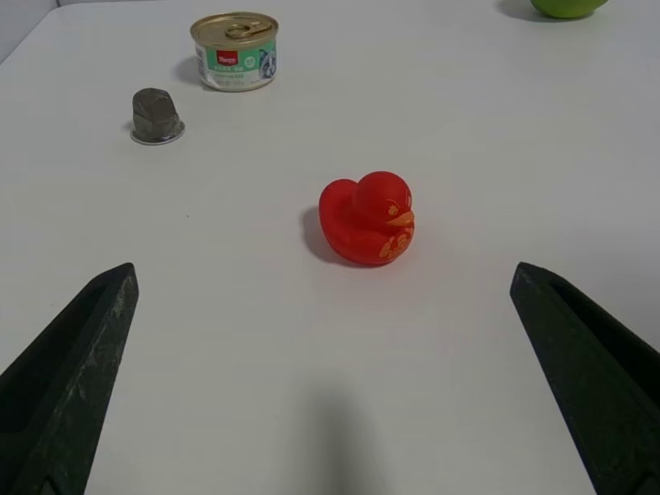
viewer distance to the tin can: 376 millimetres
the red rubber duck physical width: 43 millimetres
